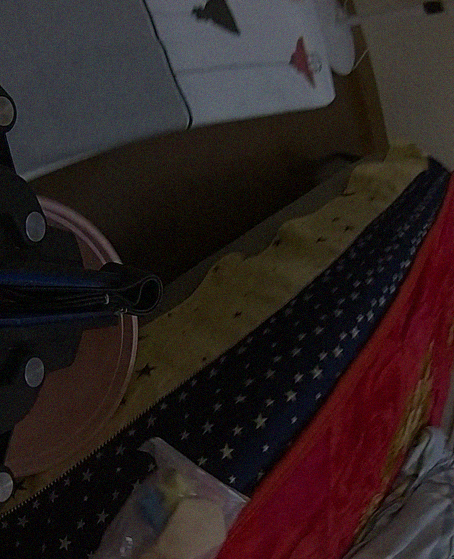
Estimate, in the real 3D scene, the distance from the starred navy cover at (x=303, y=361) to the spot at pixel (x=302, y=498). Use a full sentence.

The straight-line distance between the starred navy cover at (x=303, y=361) and the spot at pixel (x=302, y=498) is 137 mm.

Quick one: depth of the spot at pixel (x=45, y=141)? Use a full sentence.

Seen from the camera, the spot at pixel (x=45, y=141) lies at a depth of 229 mm.

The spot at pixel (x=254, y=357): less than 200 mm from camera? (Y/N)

N

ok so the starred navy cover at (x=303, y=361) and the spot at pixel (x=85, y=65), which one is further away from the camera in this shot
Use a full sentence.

Of the two, the starred navy cover at (x=303, y=361) and the spot at pixel (x=85, y=65), the farther is the starred navy cover at (x=303, y=361).

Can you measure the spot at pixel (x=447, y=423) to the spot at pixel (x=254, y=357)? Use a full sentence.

Measured in 3D, the distance from the spot at pixel (x=447, y=423) to the spot at pixel (x=254, y=357) is 2130 mm.

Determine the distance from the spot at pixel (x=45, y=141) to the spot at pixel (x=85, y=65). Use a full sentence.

The straight-line distance between the spot at pixel (x=45, y=141) and the spot at pixel (x=85, y=65) is 74 mm.

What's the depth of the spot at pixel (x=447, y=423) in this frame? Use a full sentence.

The depth of the spot at pixel (x=447, y=423) is 1852 mm.

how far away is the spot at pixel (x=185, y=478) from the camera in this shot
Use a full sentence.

The spot at pixel (x=185, y=478) lies at roughly 151 mm from the camera.

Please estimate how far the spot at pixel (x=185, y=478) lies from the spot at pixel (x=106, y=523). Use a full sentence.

As the crow flies, the spot at pixel (x=185, y=478) to the spot at pixel (x=106, y=523) is 151 mm.

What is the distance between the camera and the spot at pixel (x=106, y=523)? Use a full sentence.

Relative to the camera, the spot at pixel (x=106, y=523) sits at a depth of 235 mm.

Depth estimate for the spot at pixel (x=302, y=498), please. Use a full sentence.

The spot at pixel (x=302, y=498) is at a depth of 311 mm.

